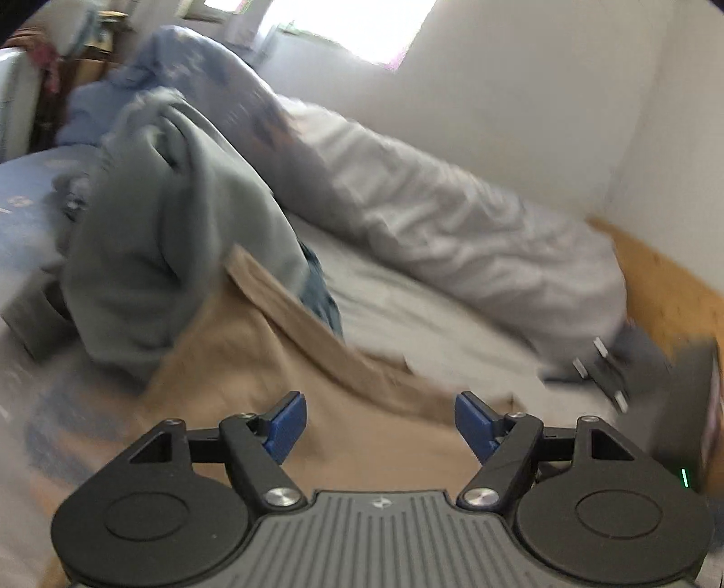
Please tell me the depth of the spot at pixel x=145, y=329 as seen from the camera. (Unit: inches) 9.0 in.
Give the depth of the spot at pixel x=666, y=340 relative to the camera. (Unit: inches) 32.7 in.
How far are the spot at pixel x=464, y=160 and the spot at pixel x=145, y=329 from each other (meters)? 1.259 m.
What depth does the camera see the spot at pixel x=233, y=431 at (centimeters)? 8.8 cm.
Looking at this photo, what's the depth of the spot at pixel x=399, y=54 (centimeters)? 97.2 cm.
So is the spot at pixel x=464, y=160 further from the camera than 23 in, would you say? Yes.
